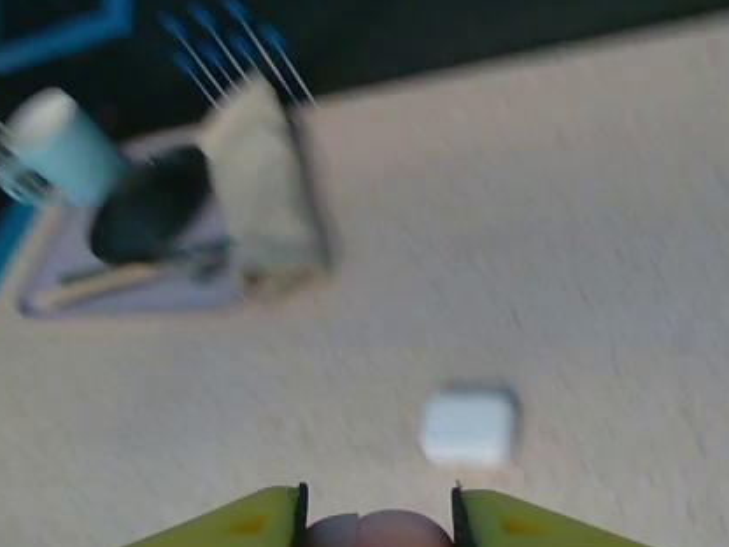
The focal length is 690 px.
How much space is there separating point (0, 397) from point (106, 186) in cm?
24.3

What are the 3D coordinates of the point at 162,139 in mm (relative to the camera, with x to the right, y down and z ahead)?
(-232, -154, 787)

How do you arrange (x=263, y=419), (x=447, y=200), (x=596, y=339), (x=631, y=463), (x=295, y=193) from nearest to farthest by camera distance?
(x=631, y=463), (x=596, y=339), (x=263, y=419), (x=447, y=200), (x=295, y=193)

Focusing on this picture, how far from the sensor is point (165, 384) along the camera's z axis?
57.3 centimetres

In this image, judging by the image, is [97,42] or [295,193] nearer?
[295,193]

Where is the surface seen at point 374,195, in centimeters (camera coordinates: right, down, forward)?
(0.8, -6.7, 59.1)

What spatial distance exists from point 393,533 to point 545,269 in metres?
0.409

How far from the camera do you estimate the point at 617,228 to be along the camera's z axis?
1.533 ft

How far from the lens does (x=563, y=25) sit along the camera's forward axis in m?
0.574

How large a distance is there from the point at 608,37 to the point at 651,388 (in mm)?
321

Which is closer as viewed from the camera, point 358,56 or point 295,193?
point 295,193

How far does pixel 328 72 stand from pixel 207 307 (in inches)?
10.15

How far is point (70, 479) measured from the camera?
561 mm

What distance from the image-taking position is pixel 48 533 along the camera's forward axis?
53.9cm

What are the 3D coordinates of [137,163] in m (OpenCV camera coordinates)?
(-0.249, -0.121, 0.755)

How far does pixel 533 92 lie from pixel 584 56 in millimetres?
52

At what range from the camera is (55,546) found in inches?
20.81

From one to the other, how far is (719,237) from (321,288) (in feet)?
0.956

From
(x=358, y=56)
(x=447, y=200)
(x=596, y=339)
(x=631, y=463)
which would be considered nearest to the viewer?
(x=631, y=463)

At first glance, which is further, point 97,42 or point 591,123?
point 97,42

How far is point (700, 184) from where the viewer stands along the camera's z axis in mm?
458

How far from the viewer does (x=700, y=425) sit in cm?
37.5

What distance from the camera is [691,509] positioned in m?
0.355
